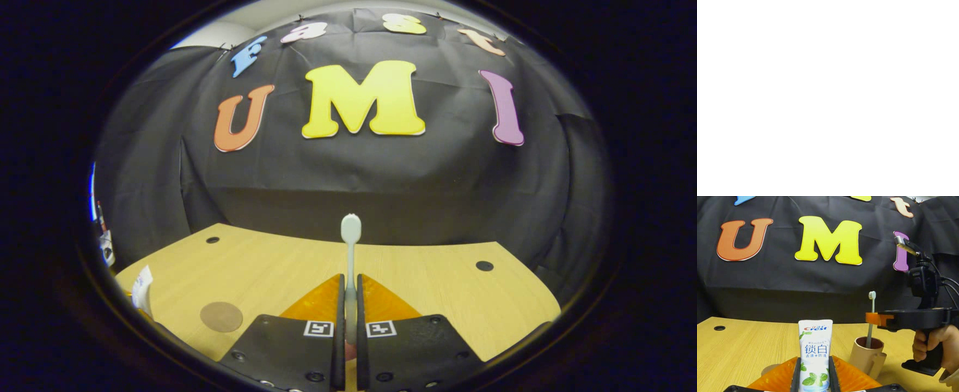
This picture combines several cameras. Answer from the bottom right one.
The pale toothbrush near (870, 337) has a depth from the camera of 11.2 in.
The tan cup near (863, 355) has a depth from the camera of 9.7 in.
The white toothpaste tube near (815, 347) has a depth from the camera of 4.9 in.
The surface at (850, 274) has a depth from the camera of 26.1 in.
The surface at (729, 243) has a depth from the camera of 18.8 in.
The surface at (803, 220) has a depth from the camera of 22.5 in.
